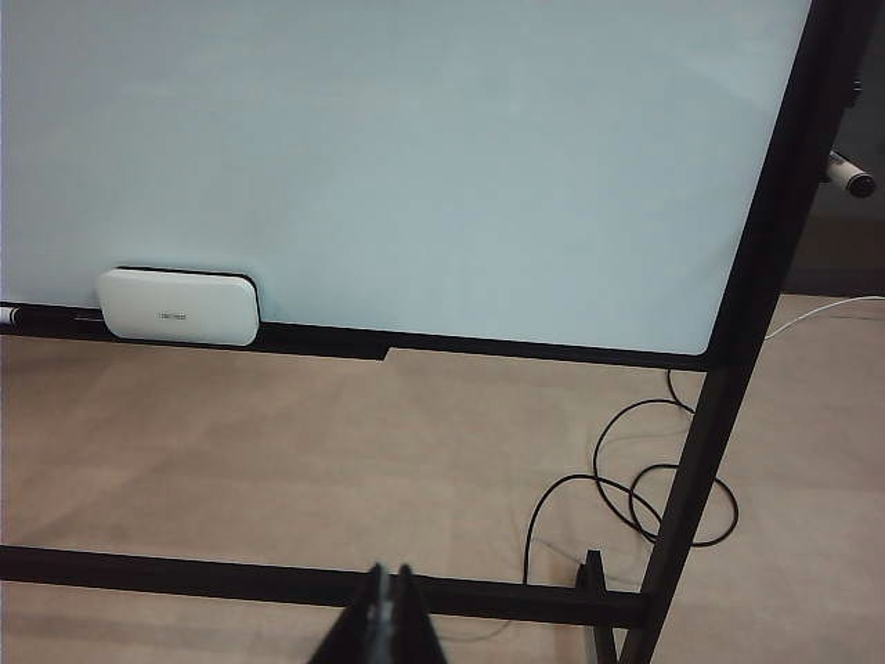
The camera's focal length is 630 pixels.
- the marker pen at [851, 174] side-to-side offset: 10.5 inches right
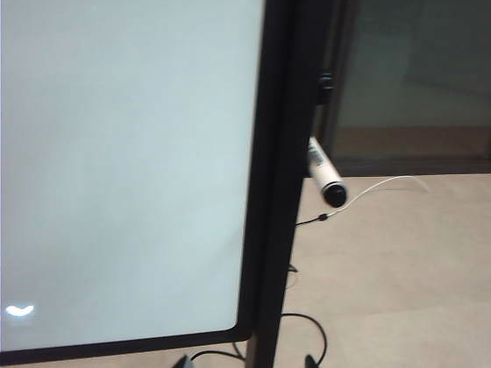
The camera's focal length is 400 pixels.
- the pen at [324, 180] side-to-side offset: 1.2 inches right
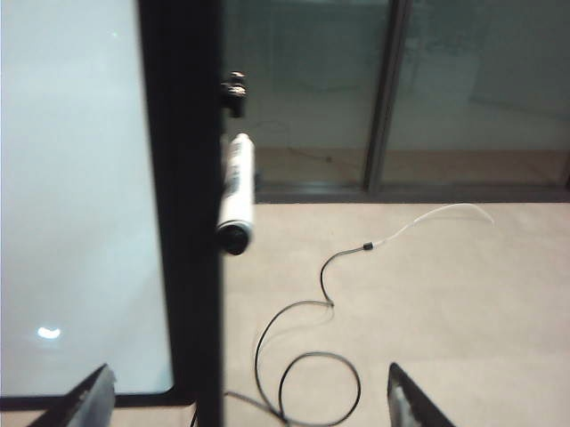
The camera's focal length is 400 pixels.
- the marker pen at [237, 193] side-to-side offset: 0.8 inches left
